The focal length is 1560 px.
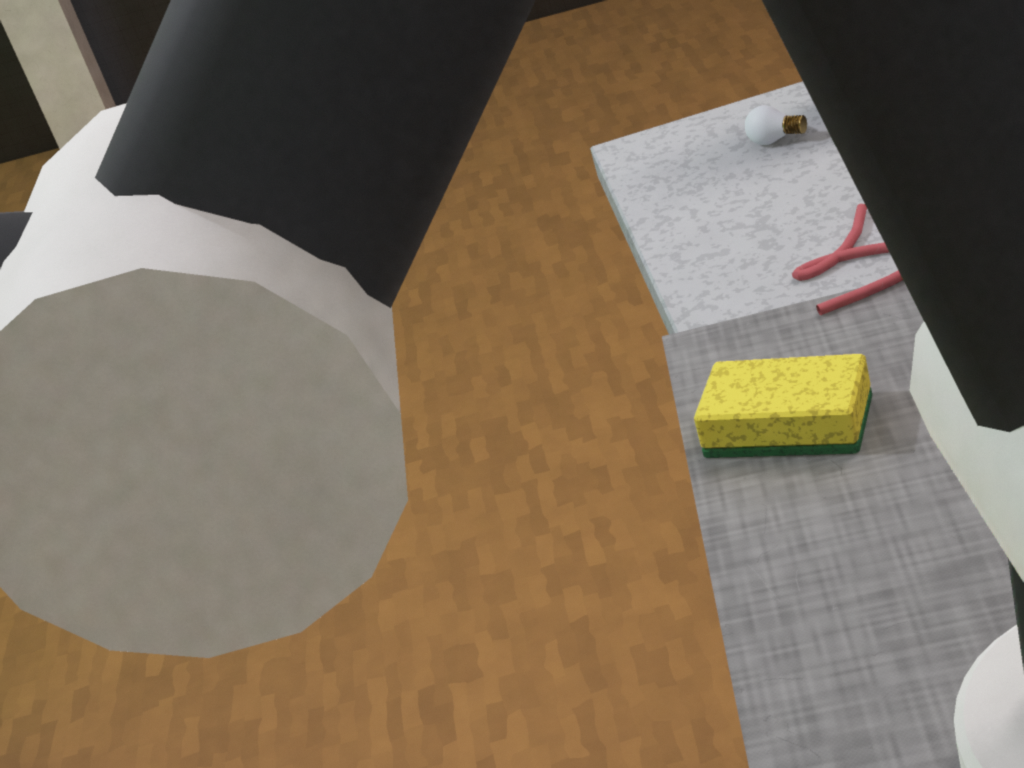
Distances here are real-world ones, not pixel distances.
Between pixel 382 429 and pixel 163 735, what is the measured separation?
1699mm

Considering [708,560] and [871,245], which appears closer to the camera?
[708,560]

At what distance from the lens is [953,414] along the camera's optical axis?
1.728 ft

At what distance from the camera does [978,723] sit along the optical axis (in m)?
0.600

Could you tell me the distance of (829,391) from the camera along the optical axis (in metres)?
0.824

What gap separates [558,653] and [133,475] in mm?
1559

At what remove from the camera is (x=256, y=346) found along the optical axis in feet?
1.094

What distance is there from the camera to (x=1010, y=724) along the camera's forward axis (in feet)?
1.952

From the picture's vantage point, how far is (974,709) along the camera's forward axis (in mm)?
606

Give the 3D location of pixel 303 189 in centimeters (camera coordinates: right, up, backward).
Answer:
(-4.7, 4.4, -35.1)

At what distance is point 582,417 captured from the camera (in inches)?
90.07

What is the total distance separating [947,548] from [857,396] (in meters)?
0.110

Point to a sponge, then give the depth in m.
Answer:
(785, 407), 0.823 m

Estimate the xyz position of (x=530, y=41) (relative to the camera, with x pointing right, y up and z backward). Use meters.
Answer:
(0.044, 0.816, -3.721)

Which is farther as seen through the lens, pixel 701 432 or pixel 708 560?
pixel 701 432

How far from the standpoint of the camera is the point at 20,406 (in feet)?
1.098

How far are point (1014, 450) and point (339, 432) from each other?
0.777 ft

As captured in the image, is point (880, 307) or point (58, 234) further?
point (880, 307)
